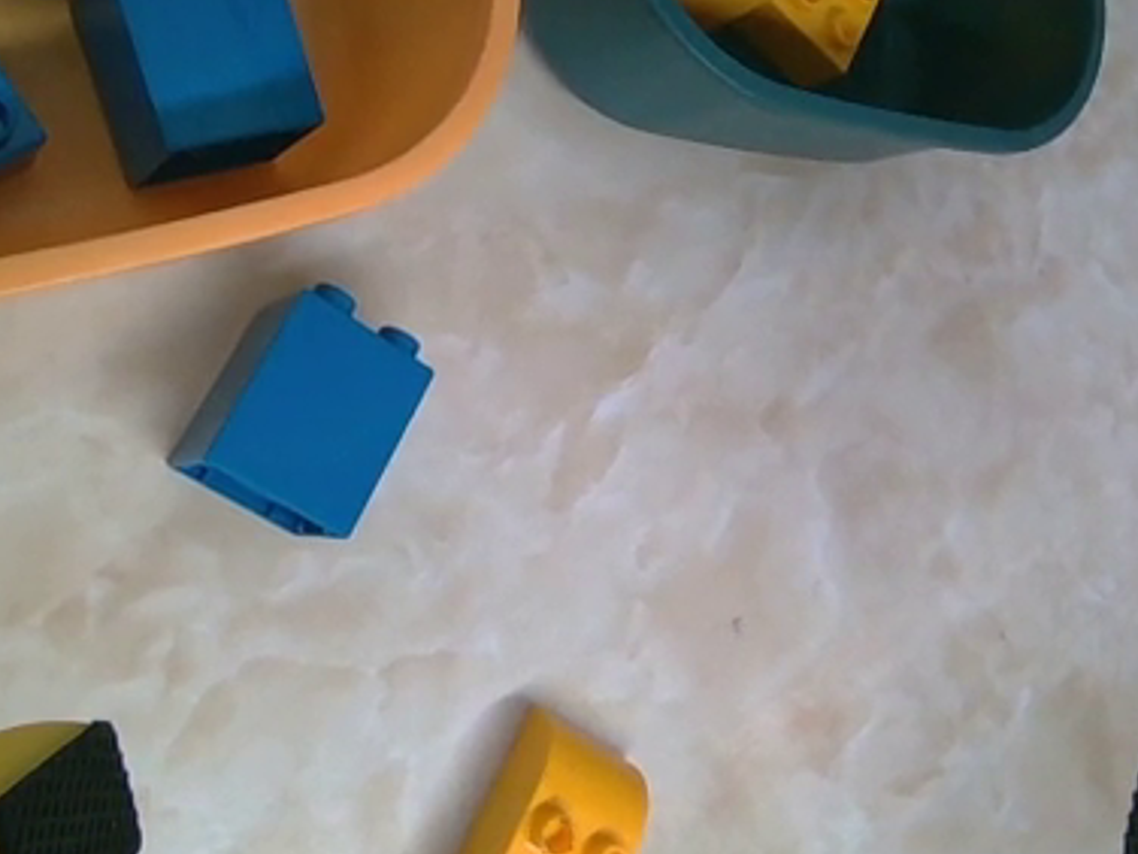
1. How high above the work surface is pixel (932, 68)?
Its height is 0.016 meters.
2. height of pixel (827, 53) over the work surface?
Its height is 0.022 meters.
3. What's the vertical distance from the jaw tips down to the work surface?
The drop is 0.174 meters.
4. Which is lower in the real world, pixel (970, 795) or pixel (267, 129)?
It's pixel (970, 795).
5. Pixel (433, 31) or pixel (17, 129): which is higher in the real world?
It's pixel (433, 31).
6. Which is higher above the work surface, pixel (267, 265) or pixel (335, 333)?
It's pixel (335, 333).
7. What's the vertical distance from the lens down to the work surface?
The camera is at 0.255 meters.
